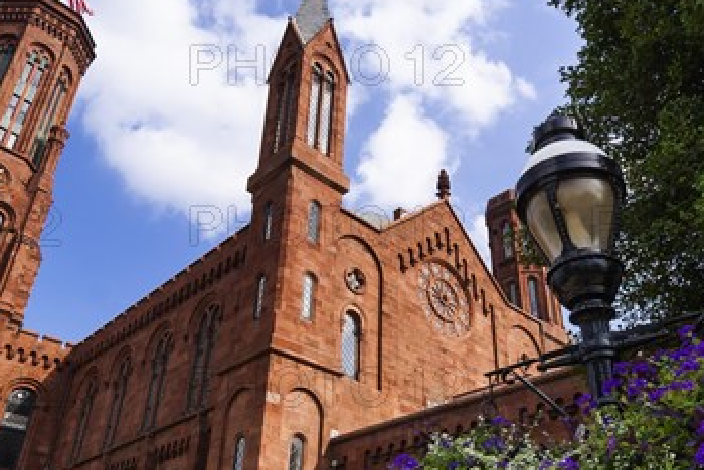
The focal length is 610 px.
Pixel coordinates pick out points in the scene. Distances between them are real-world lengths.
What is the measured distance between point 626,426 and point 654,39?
605 centimetres

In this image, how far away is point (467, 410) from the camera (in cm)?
1299

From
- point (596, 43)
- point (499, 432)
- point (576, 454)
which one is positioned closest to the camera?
point (576, 454)

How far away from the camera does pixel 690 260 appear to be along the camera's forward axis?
7.01 m

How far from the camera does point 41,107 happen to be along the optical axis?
38.5 metres

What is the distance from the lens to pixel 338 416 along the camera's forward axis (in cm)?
1629

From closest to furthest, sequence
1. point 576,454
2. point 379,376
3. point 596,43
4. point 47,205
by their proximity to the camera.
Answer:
point 576,454, point 596,43, point 379,376, point 47,205

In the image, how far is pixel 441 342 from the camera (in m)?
21.2

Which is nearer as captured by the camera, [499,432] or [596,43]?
[499,432]

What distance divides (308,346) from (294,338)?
501 mm

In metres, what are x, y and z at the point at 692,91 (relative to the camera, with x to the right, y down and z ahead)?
(4.32, -1.80, 7.62)

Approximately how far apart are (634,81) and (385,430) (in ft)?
32.9

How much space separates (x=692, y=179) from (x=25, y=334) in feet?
106

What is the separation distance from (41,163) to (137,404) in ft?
65.3

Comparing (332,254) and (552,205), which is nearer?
(552,205)

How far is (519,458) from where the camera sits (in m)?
3.15

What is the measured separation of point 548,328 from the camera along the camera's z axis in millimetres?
26783

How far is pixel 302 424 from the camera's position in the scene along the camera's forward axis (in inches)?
609

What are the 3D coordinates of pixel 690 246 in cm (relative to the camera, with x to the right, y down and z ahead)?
(378, 13, 657)

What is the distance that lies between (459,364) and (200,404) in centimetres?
897

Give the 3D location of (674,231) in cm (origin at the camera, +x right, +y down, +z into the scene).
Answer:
(360, -2, 659)

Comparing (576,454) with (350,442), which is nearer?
(576,454)

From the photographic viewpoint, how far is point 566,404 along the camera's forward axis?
37.5 ft
